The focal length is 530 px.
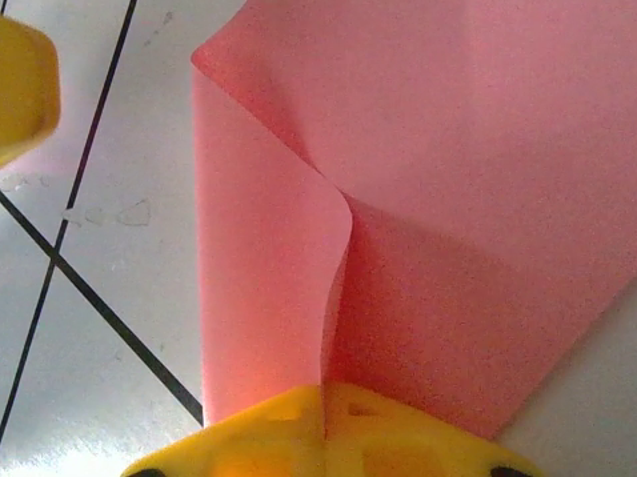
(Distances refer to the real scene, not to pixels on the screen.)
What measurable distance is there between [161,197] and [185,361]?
0.042m

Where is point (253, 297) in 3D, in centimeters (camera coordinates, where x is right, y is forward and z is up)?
(-1.4, 11.2, -1.3)

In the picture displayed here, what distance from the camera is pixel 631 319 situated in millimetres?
71

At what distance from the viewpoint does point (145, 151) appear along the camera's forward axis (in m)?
0.142

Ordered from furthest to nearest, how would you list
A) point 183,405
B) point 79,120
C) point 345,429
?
point 79,120
point 183,405
point 345,429

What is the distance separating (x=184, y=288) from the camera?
12.8 centimetres

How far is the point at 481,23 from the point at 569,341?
0.052 metres

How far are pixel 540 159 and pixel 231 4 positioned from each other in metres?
0.084

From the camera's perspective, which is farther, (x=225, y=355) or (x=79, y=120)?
(x=79, y=120)

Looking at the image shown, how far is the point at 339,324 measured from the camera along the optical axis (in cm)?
9.9

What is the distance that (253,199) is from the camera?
11.4cm

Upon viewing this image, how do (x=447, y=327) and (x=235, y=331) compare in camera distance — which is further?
(x=235, y=331)

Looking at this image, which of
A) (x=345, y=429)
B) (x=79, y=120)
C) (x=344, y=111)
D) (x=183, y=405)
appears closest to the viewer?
(x=345, y=429)

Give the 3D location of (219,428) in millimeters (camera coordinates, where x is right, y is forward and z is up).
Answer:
(-14, 75, -27)

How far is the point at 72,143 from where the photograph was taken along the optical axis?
0.167m

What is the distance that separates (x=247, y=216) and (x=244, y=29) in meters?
0.045

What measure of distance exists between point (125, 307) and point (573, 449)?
11.2 centimetres

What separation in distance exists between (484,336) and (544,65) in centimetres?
4.3

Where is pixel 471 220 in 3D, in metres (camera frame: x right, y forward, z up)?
(0.025, 0.085, 0.003)

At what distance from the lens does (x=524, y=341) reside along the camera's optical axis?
0.079 m

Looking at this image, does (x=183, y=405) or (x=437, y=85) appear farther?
(x=183, y=405)

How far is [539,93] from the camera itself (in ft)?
0.263

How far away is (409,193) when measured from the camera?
92 millimetres
